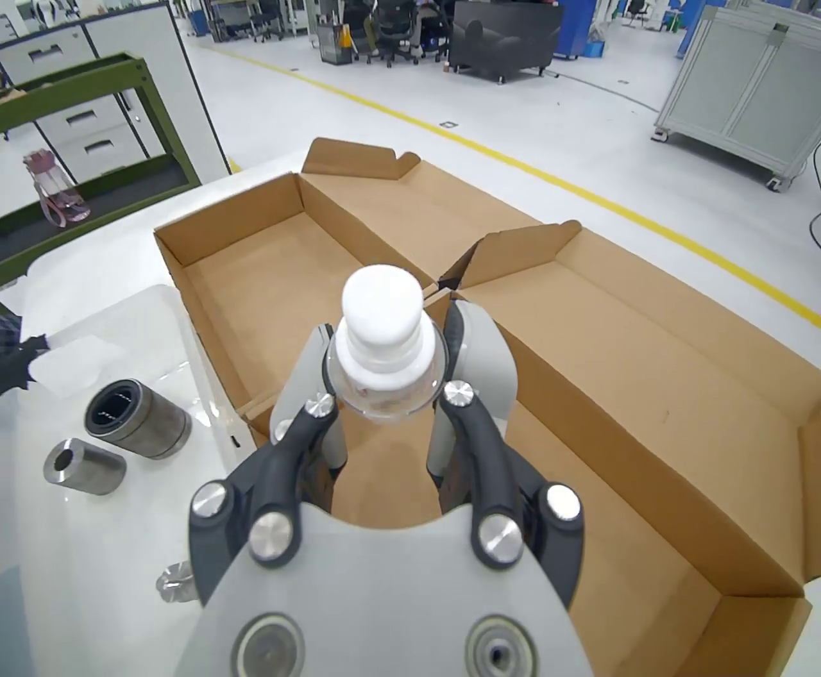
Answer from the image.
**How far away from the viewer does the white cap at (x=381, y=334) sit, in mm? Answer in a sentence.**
The camera sees the white cap at (x=381, y=334) at a depth of 73mm.

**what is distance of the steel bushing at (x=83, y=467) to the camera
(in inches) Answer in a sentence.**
Relative to the camera, the steel bushing at (x=83, y=467) sits at a depth of 9.3in.

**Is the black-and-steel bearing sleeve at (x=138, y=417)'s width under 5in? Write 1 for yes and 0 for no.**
1

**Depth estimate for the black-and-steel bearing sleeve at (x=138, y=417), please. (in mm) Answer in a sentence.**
The distance between the lens and the black-and-steel bearing sleeve at (x=138, y=417) is 240mm.

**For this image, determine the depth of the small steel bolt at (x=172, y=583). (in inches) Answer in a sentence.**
Seen from the camera, the small steel bolt at (x=172, y=583) lies at a depth of 7.6in.

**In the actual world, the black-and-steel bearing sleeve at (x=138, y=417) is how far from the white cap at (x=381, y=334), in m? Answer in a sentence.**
The Euclidean distance from the black-and-steel bearing sleeve at (x=138, y=417) to the white cap at (x=381, y=334) measures 0.274m.

